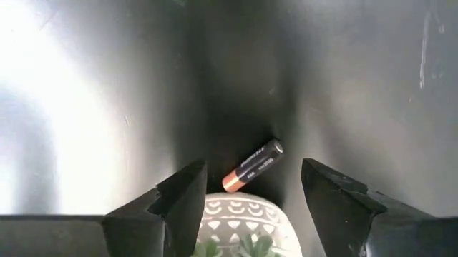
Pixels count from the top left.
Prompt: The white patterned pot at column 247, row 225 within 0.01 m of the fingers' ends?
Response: Nope.

